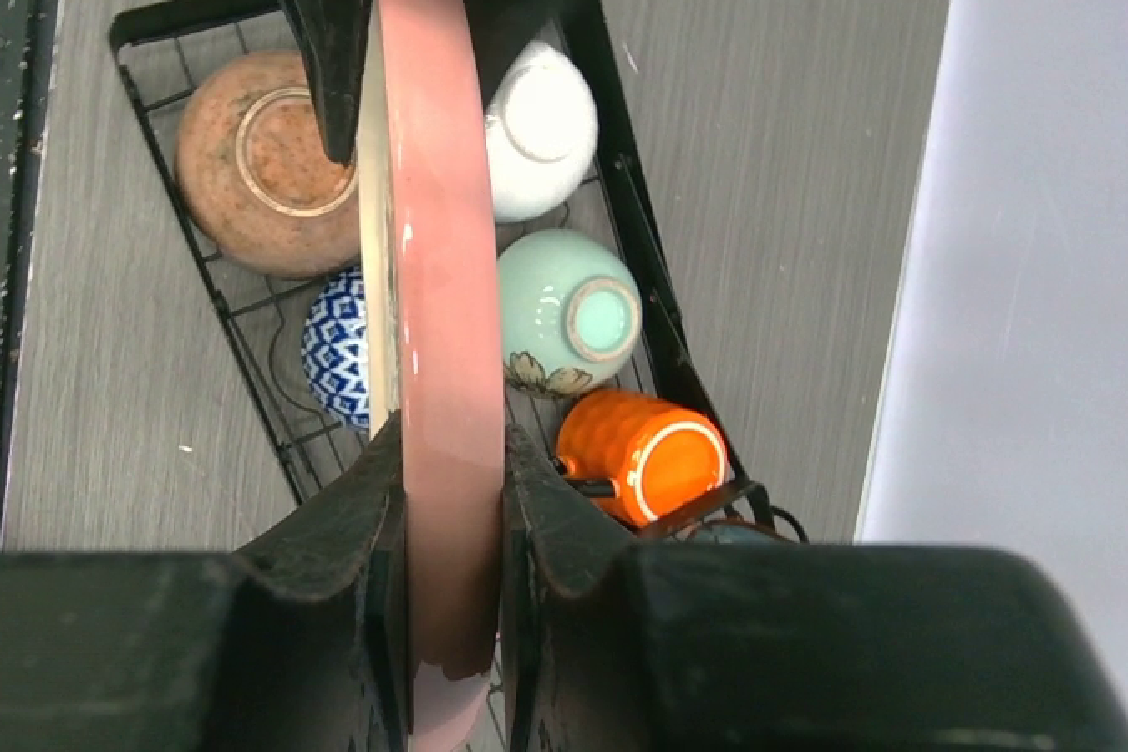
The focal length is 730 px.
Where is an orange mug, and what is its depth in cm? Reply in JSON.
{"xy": [644, 443], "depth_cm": 44.9}
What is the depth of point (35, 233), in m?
0.412
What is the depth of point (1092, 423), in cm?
54.7
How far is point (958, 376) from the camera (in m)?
0.640
